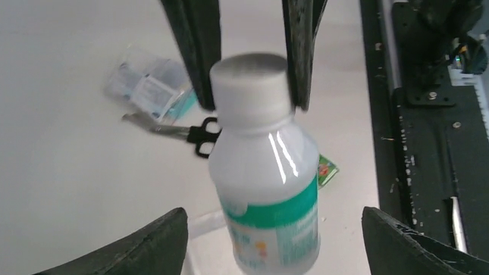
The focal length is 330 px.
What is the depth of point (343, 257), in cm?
38.7
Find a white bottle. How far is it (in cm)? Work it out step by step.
Location: (264, 157)
Edge pixels: (209, 168), (317, 167)
Size in the image = sqrt((317 - 209)**2 + (168 - 167)**2) = 108 px
Actual size ~ 4.2 cm
Distance = focal length * actual size / size in the image = 330 * 4.2 / 108 = 12.8 cm
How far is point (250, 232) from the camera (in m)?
0.136
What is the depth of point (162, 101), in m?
0.449
